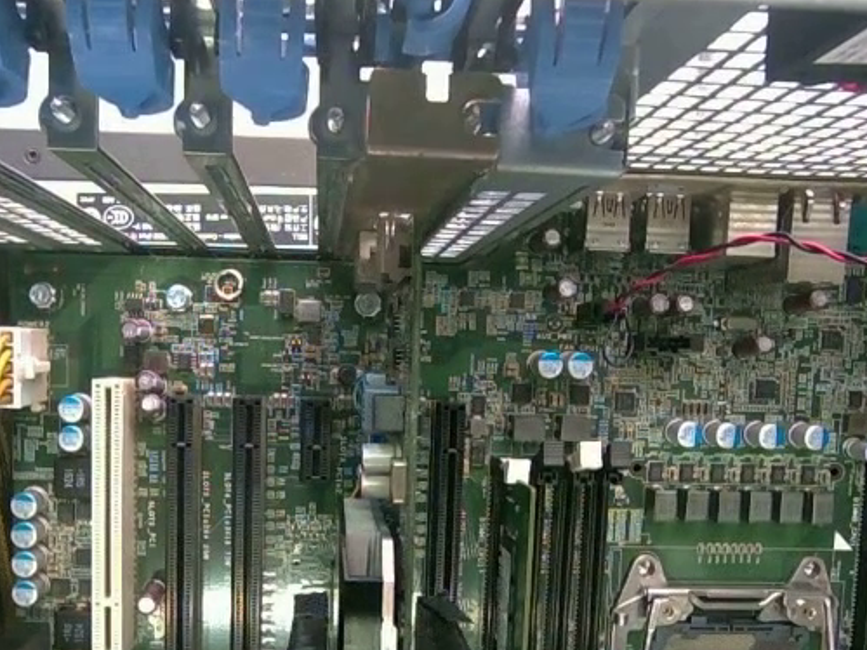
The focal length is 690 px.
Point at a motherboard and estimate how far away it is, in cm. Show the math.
Position in the image: (628, 482)
Opposite edges: (15, 544), (866, 478)
Size in pixels = √((866 − 15)² + (544 − 478)²) = 854 px
True size ≈ 27.2 cm
Distance = focal length × true size / size in pixels = 690 × 27.2 / 854 = 22.0 cm
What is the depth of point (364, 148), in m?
0.10
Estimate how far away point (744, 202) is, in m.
0.19
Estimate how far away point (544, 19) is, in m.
0.09
